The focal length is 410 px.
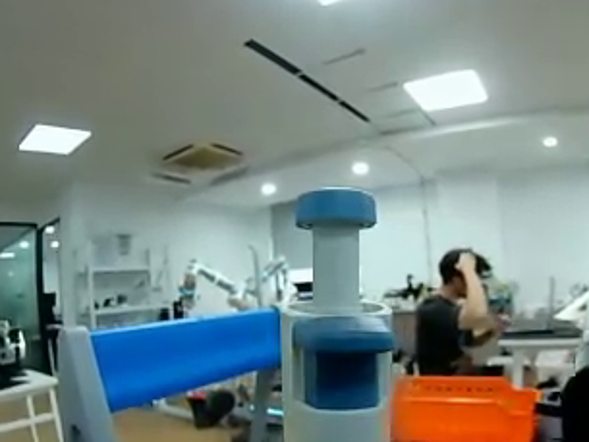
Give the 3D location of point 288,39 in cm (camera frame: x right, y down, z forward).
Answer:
(-5.9, -120.4, 251.7)

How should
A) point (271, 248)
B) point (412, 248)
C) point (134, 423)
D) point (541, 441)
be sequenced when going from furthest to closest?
point (271, 248) → point (412, 248) → point (134, 423) → point (541, 441)

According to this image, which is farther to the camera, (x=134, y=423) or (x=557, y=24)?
(x=134, y=423)

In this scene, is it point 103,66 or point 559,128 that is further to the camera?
point 559,128

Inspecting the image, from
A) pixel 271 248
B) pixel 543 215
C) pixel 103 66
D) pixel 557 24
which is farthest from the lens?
pixel 271 248

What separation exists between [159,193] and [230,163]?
50.74 inches

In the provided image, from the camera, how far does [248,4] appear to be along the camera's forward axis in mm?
2129

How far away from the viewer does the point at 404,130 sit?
13.537ft

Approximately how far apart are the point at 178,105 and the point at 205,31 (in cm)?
103.1

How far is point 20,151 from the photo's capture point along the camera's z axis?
3.463 metres

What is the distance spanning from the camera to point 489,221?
502.0 cm

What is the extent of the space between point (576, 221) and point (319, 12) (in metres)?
4.282

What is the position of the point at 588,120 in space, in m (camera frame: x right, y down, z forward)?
(2.852, -1.174, 3.274)

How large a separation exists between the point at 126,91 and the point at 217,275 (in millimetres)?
1626

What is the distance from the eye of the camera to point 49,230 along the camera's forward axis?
17.152ft

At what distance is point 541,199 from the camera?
471.4cm

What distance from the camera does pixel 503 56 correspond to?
2.593 meters

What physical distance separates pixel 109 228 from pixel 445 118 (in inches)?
158.64

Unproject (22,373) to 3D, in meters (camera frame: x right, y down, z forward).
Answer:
(-1.362, 0.657, 1.588)

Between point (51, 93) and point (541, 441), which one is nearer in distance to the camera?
point (541, 441)

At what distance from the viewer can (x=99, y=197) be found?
4753 millimetres

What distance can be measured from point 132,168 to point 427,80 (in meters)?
3.347

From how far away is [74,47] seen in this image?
220.0 cm
